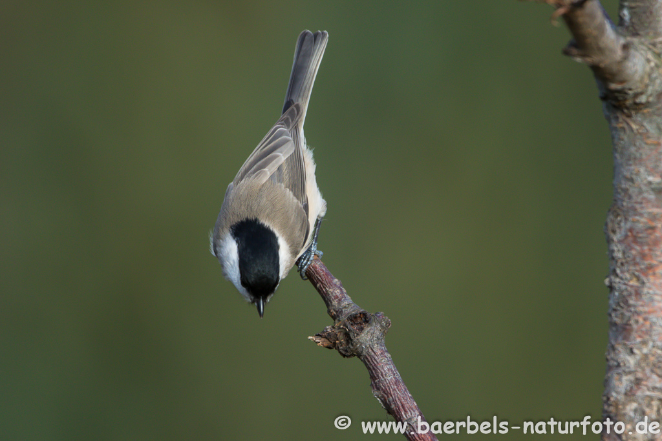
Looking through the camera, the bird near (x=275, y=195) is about 27 cm away.
